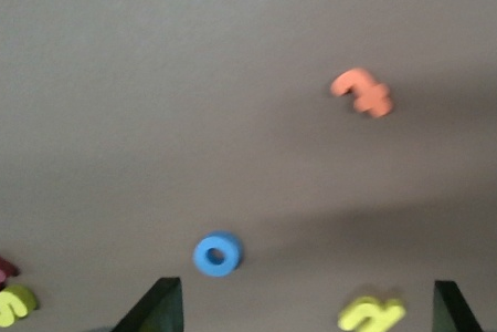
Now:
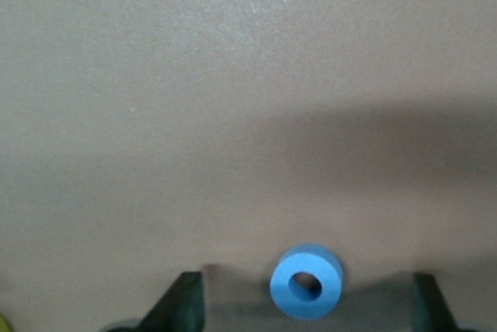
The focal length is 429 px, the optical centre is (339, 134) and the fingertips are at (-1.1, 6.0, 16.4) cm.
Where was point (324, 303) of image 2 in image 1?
[228, 265]
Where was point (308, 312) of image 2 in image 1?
[217, 271]
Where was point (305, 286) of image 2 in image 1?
[215, 256]
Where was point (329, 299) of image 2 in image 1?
[229, 262]
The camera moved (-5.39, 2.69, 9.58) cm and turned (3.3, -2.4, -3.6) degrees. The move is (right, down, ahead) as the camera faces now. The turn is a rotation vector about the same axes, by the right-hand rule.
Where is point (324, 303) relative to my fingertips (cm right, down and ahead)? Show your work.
Match in image 1: (228, 265)
Lens distortion: small
With the camera's turn undone = (228, 265) rotated by (-3.3, 2.4, 3.6) degrees = (236, 284)
Disparity in x = 236 − 324 = -88 px
Pixels from centre = 236 − 339 = -103 px
Depth = (focal length × move right − pixels from centre × move ahead) ÷ disparity = (429 × (-5.39) − (-103) × 9.58) ÷ (-88) = (-2312.31 − (-986.74)) ÷ (-88) = -1325.57 ÷ (-88) = 15.1 cm
Right of the camera = (x − centre x) × depth ÷ focal length = (324 − 339) × 15.1 ÷ 429 = -0.5 cm
Down from the camera = (y − centre y) × depth ÷ focal length = (303 − 134) × 15.1 ÷ 429 = 5.9 cm
From the fingertips = (right, down, depth) − fingertips = (-0.5, 5.9, 15.1) − (-1.1, 6.0, 16.4) = (0.6, -0.1, -1.3) cm
Between the fingers? yes
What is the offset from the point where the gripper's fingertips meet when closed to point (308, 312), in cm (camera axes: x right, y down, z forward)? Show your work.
Match in image 1: (217, 271)
Lens distortion: small
With the camera's turn undone = (217, 271) rotated by (-3.3, 2.4, 3.6) degrees = (225, 289)
Disparity in x = 225 − 308 = -83 px
Pixels from centre = 225 − 339 = -114 px
Depth = (focal length × move right − pixels from centre × move ahead) ÷ disparity = (429 × (-5.39) − (-114) × 9.58) ÷ (-83) = (-2312.31 − (-1092.12)) ÷ (-83) = -1220.19 ÷ (-83) = 14.7 cm
Right of the camera = (x − centre x) × depth ÷ focal length = (308 − 339) × 14.7 ÷ 429 = -1.1 cm
Down from the camera = (y − centre y) × depth ÷ focal length = (312 − 134) × 14.7 ÷ 429 = 6.1 cm
From the fingertips = (right, down, depth) − fingertips = (-1.1, 6.1, 14.7) − (-1.1, 6.0, 16.4) = (0.0, 0.1, -1.7) cm
Between the fingers? yes
